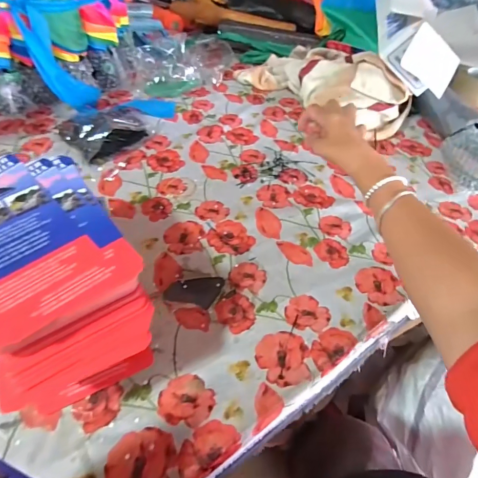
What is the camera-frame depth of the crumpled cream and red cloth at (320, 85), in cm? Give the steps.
Edge pixels: (248, 66), (396, 134)
True size across the line of sight: about 30.2 cm
Size in pixels = sqrt((396 - 248)^2 + (134 - 66)^2) = 163 px
Focal length: about 340 px
Distance = focal length * true size / size in pixels = 340 * 30.2 / 163 = 63.0 cm
